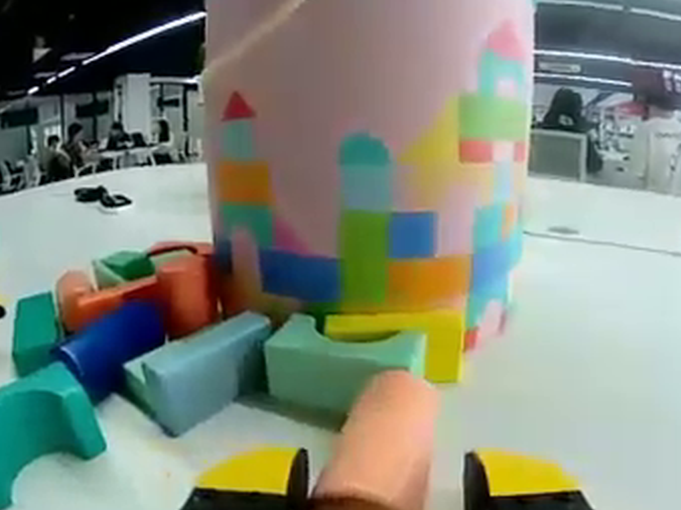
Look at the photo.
What distance separates the point at [35, 252] from the camera? Report lengths in mm. Leave out the unit.
402
Which is at less depth: the point at [466, 400] or the point at [663, 162]?
point at [466, 400]
distance camera the point at [651, 224]
Report lengths in mm. Leave out the unit.
472
